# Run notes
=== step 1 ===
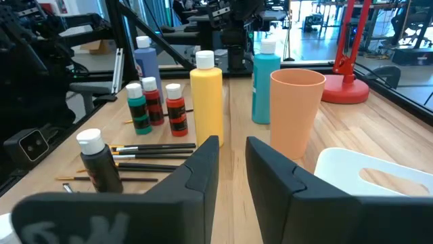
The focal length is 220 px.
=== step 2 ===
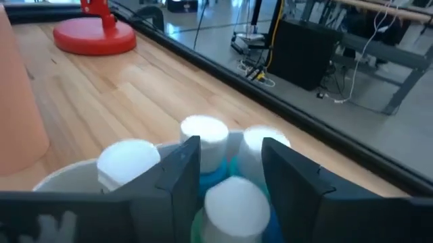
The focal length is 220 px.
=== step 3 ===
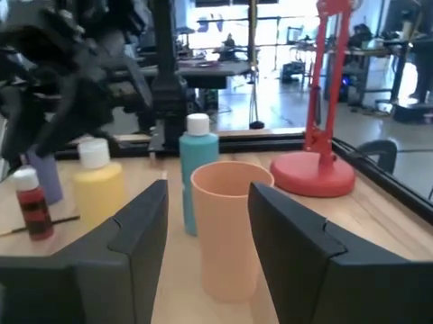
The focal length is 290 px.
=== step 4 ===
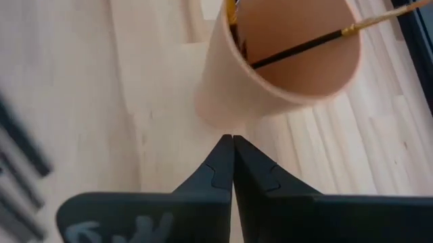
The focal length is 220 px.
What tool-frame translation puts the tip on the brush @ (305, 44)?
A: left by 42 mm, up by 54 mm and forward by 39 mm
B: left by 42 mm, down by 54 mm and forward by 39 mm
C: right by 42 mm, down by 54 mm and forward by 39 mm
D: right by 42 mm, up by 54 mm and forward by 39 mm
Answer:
D
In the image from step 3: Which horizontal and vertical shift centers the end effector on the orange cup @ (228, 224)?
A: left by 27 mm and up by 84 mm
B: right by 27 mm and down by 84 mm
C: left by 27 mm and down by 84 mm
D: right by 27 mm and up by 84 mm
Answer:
B
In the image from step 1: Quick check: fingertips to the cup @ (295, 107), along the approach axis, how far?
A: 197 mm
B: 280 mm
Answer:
A
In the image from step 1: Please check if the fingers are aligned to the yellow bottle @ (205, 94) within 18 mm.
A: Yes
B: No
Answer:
B
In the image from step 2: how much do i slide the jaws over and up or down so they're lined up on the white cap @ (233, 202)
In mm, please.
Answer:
left by 3 mm and down by 4 mm
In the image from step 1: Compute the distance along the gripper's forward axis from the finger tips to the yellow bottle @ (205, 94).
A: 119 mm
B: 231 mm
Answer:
B
